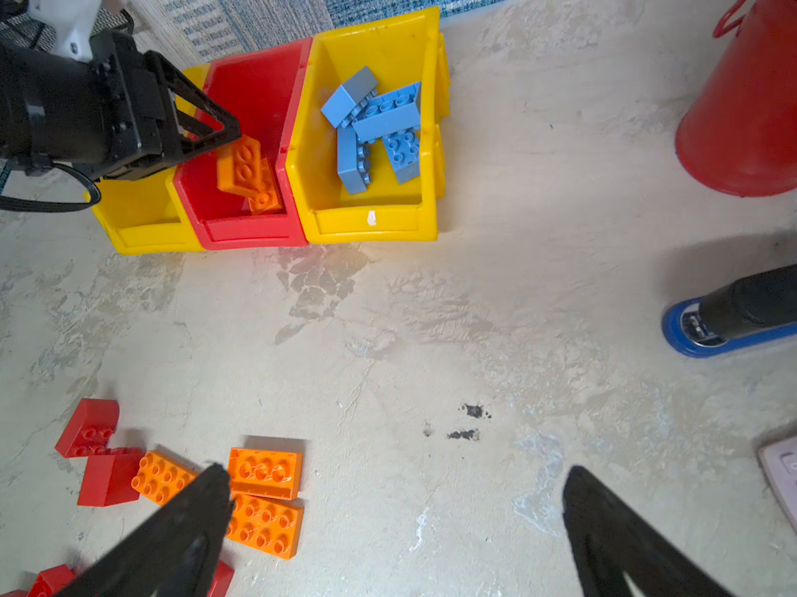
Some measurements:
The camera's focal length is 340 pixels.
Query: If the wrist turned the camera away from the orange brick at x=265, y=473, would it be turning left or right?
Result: right
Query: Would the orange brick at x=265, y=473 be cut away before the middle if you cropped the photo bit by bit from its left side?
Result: yes
